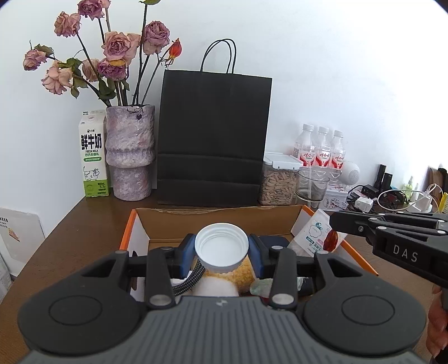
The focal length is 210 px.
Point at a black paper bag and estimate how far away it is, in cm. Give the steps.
Position in the image: (213, 140)
Edge pixels: (159, 118), (267, 126)
Apparent span = √((267 - 159)² + (126 - 118)²) = 108 px
Actual span ≈ 24.8 cm
Distance from the camera = focal length × actual span / apparent span = 210 × 24.8 / 108 = 48.2 cm
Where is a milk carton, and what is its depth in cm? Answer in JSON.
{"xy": [94, 157], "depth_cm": 46.8}
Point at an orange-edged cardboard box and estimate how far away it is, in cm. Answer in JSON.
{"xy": [218, 217], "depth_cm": 37.4}
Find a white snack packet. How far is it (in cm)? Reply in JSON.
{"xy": [315, 234], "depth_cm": 28.9}
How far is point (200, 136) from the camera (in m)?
0.47
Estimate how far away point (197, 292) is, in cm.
21.8
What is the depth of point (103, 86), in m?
0.39
